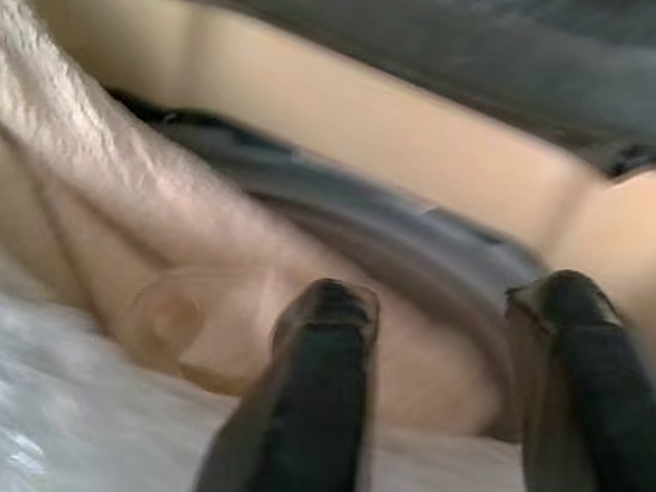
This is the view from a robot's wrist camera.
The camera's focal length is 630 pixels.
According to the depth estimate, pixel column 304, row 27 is 0.375 m from the camera.
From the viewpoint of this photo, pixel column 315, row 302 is 0.084 m away.
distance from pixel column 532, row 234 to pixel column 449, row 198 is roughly 0.057 m
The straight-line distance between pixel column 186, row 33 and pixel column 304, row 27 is 0.071 m.
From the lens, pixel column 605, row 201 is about 0.357 m away.
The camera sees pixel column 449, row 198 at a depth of 0.401 m.
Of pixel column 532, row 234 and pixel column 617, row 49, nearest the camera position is pixel column 617, row 49.
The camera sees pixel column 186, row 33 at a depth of 0.386 m.
